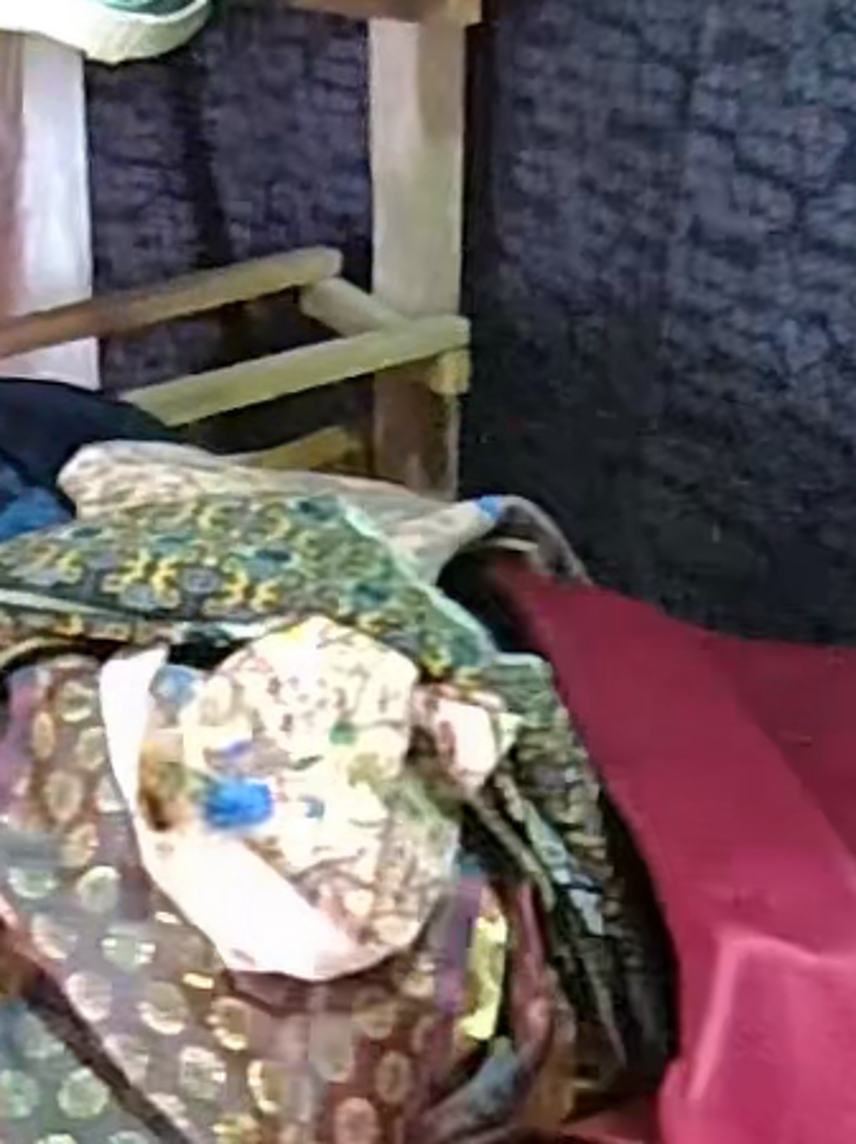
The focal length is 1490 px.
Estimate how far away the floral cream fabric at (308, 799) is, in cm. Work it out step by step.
Opposite edges: (102, 731), (515, 731)
Physical size: about 14.3 cm
Size in pixels = 515 - 102 = 413 px
Depth = focal length * physical size / size in pixels = 1490 * 14.3 / 413 = 51.6 cm
